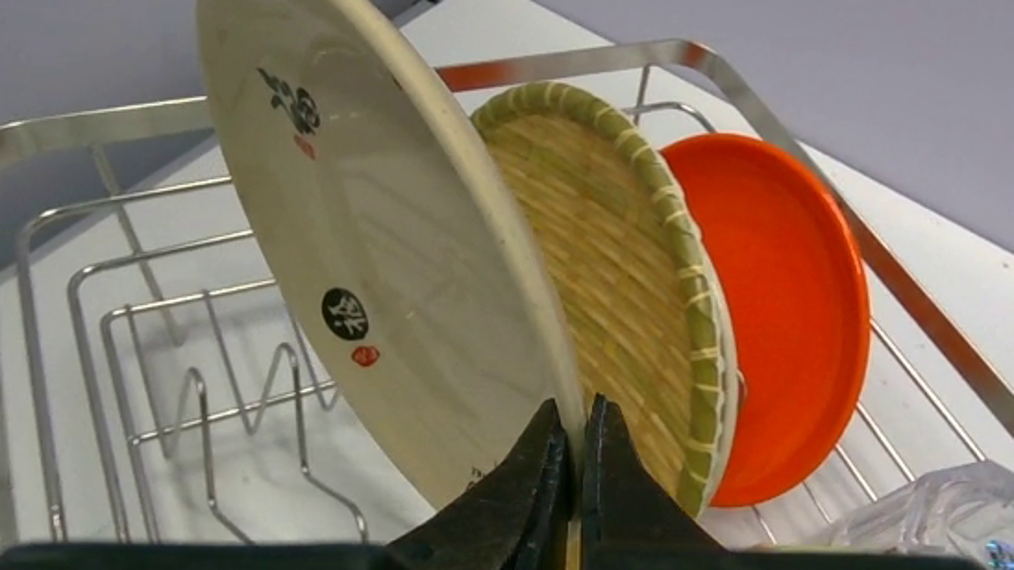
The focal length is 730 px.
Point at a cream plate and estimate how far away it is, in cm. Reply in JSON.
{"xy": [393, 232], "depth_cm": 18.4}
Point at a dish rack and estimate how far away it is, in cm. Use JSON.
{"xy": [191, 356], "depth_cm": 32.6}
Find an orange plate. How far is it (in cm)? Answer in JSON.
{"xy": [779, 241], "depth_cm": 27.8}
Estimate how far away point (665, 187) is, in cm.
18.6
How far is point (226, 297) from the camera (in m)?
0.348
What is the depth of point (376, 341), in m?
0.218
